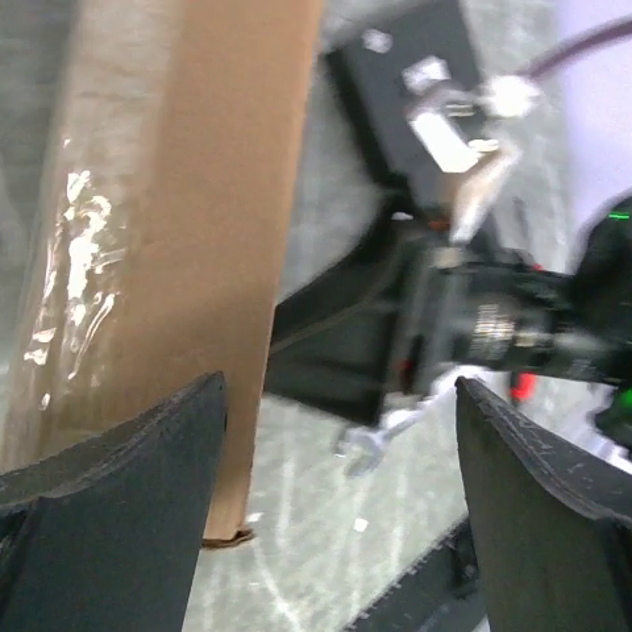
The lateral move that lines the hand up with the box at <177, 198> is 4.9 centimetres to the left.
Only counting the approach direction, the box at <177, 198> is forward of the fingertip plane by 5.2 centimetres.
